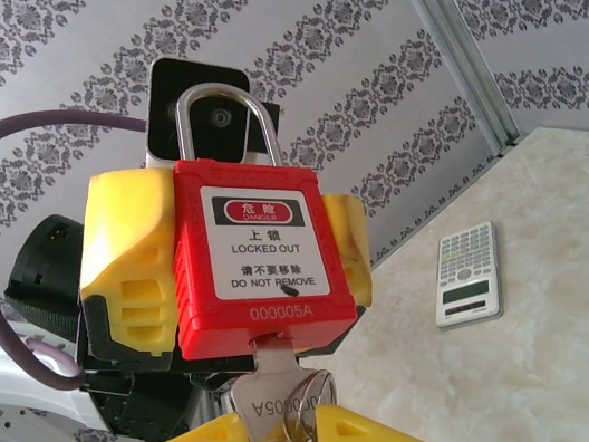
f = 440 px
With y measured downward from the top of the image, whose center has the higher y number, the silver key at (281,413) or the red padlock at (248,253)?

the silver key

If the photo were a map with north at the top, would the silver key at (281,413) be south of the red padlock at (248,253)?

yes

